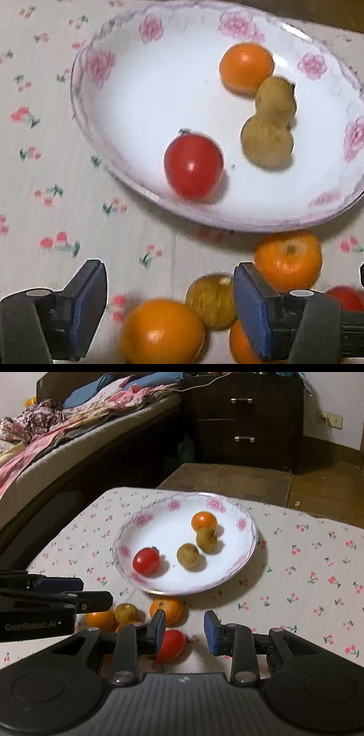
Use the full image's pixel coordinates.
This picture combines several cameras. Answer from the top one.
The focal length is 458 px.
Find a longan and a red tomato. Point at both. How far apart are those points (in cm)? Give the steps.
Longan: pixel (213, 301), depth ≈ 19.1 cm
Red tomato: pixel (195, 166), depth ≈ 21.9 cm
Difference in the image plane ≈ 5.9 cm
Depth difference = 21.9 − 19.1 = 2.8 cm
Total distance = √(difference in the image plane² + depth difference²) = √(5.9² + 2.8²) = 6.5 cm
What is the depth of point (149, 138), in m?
0.258
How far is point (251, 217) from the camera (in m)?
0.229
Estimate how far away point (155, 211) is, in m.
0.238
